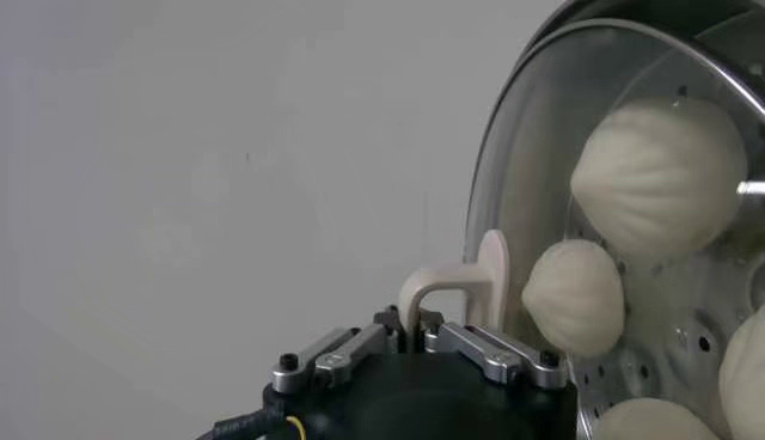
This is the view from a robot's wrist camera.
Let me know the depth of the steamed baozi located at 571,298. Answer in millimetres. 241
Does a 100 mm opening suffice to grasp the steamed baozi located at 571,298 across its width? yes
